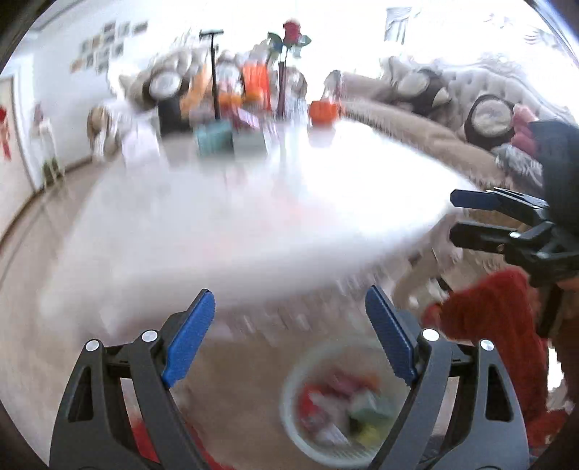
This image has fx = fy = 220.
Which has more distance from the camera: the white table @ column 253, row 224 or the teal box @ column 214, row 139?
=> teal box
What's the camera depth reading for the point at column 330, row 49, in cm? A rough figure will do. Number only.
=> 228
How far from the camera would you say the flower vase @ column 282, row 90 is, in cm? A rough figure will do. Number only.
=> 61
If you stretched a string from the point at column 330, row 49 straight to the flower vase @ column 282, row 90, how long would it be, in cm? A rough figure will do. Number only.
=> 278
